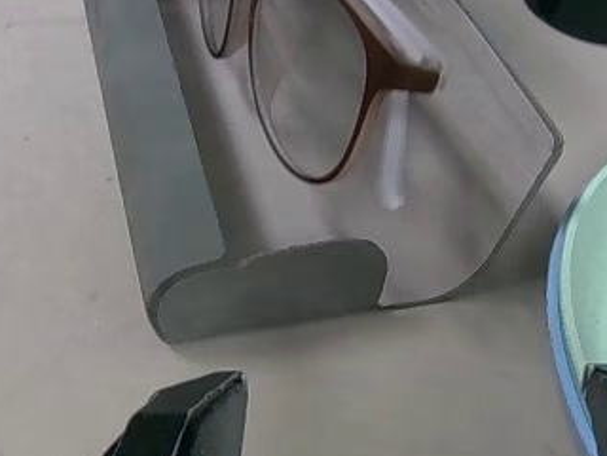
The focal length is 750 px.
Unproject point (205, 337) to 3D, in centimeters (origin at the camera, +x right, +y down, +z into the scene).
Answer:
(-2.3, 2.6, 17.6)

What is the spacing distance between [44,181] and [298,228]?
71 millimetres

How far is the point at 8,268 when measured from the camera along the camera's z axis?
0.19m

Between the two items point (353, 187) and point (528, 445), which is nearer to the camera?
point (528, 445)

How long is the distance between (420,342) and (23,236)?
10.5 centimetres

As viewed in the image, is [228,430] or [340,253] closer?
[228,430]

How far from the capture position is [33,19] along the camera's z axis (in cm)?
25.7

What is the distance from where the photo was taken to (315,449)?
160 millimetres

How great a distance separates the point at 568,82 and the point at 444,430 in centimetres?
15.0

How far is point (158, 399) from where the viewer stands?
8.6 centimetres

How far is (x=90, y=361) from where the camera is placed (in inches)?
6.70

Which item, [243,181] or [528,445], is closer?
[528,445]

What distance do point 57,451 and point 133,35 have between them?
0.387ft

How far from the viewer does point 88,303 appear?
182mm

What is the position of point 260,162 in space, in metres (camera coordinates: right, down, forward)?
(-0.012, -0.019, 0.223)

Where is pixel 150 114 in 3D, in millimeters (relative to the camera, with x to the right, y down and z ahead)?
(-38, -28, 192)

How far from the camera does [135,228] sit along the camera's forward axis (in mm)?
172

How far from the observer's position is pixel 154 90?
0.20 meters

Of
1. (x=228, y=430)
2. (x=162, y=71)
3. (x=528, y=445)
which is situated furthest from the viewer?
(x=162, y=71)

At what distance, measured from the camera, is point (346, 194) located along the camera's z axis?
0.22 m

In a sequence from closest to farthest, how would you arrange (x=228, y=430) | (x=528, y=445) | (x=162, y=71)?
(x=228, y=430) → (x=528, y=445) → (x=162, y=71)

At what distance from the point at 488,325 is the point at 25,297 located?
0.12 m

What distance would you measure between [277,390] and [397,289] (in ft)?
0.14
